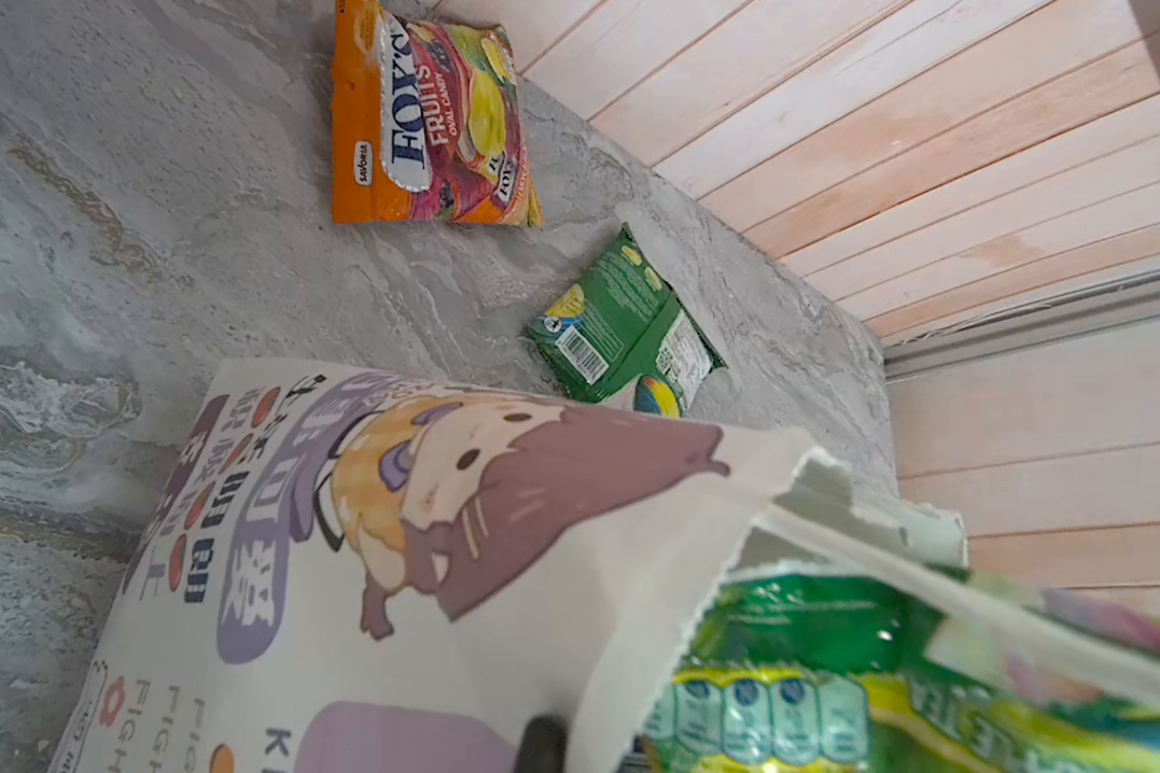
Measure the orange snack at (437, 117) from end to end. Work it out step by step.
Real span ~ 11.4 cm
Edge pixels: (436, 219), (438, 22)
Apparent span = sqrt((438 - 436)**2 + (219 - 22)**2) = 197 px
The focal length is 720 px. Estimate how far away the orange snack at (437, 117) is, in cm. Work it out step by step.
Distance = focal length * real span / apparent span = 720 * 11.4 / 197 = 41.7 cm
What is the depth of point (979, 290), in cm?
79.9
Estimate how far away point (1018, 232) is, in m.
0.700
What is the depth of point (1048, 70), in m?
0.524
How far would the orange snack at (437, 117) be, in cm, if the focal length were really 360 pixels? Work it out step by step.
Distance = focal length * real span / apparent span = 360 * 11.4 / 197 = 20.8 cm
